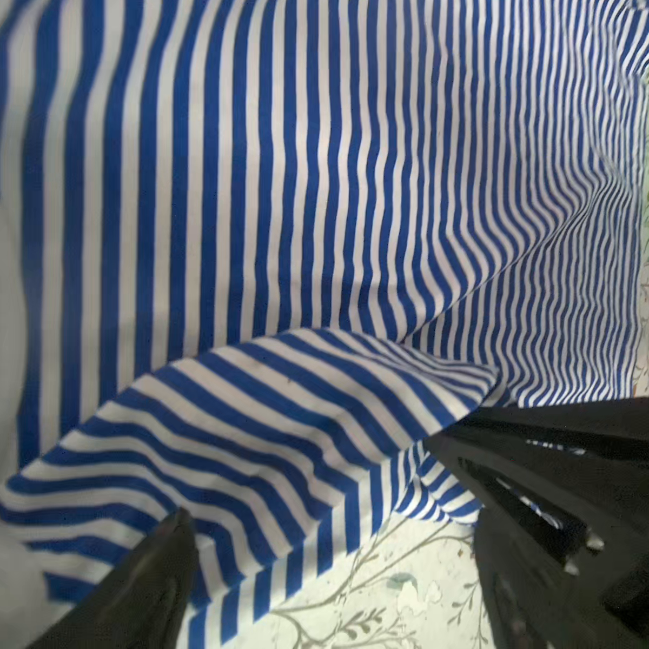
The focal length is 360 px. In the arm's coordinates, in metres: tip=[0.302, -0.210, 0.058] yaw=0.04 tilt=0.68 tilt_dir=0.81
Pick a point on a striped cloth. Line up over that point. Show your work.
Striped cloth: pixel (315, 170)
Going straight down, the gripper lands at: (297, 475)
Offset right in the picture ≈ 0.012 m
Offset up in the picture ≈ 0.105 m
Picture right, in the arm's axes = (cos(yaw), sin(yaw)) = (cos(0.04), sin(0.04)) = (0.999, 0.040)
Picture up, in the arm's axes = (-sin(yaw), cos(yaw)) = (-0.040, 0.999)
Move = offset right × picture right + offset up × picture up = 0.012 × (0.999, 0.040) + 0.105 × (-0.040, 0.999) = (0.008, 0.105) m
New position = tip + move = (0.302, -0.210) + (0.008, 0.105) = (0.310, -0.105) m
Distance to move = √(0.008² + 0.105²) = 0.105 m
Lined up before the move (within 0.02 m)? 0.105 ≥ 0.02, so no
